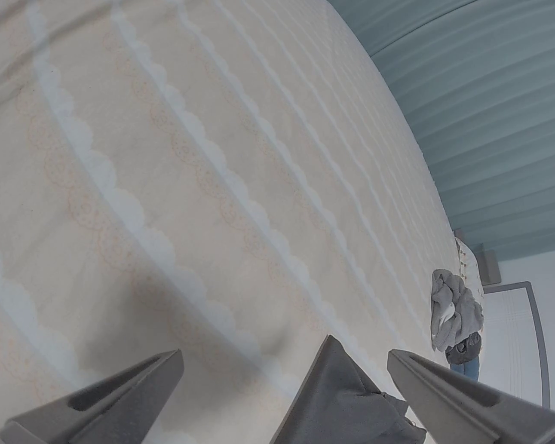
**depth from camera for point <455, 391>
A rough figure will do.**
roughly 4 cm

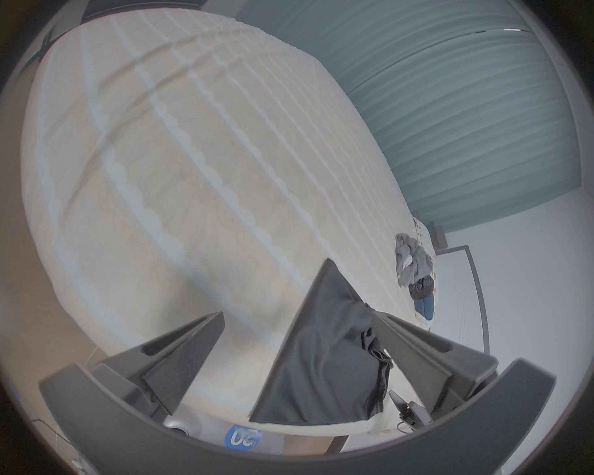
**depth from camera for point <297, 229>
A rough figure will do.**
roughly 22 cm

